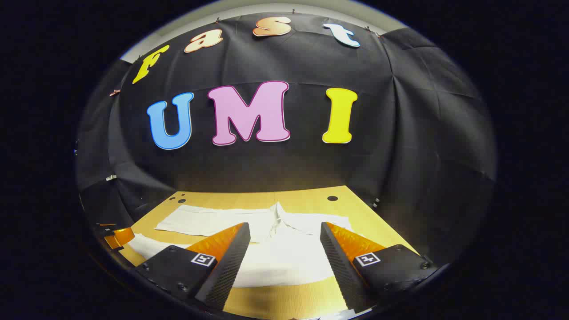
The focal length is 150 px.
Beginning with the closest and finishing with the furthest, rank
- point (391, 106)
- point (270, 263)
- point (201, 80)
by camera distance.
1. point (270, 263)
2. point (201, 80)
3. point (391, 106)

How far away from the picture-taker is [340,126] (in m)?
0.628

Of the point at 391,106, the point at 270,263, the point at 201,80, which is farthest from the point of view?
the point at 391,106

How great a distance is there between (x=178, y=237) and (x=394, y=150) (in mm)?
1227

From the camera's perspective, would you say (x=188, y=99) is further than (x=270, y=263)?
Yes

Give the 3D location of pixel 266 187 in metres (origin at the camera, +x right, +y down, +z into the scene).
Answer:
(-0.099, 0.141, 0.718)

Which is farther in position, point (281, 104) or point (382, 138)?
point (382, 138)

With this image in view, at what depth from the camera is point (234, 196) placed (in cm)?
69.2

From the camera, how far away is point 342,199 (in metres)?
0.616

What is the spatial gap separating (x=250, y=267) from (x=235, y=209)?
33.1cm

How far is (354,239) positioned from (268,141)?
57.1 cm

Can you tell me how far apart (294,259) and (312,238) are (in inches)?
4.17

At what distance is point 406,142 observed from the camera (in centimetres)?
60.6

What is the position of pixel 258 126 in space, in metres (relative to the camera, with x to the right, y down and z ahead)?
(-0.113, -0.182, 0.583)

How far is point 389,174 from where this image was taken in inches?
29.65

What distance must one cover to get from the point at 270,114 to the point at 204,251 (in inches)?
22.83

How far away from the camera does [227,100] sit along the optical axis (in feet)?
1.698

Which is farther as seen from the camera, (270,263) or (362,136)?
(362,136)

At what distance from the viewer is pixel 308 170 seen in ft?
2.303

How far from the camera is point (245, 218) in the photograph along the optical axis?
0.511 meters

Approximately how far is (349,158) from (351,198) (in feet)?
0.784

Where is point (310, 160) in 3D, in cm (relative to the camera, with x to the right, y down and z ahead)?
(12.0, -1.6, 68.1)

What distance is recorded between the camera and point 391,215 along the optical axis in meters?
0.671
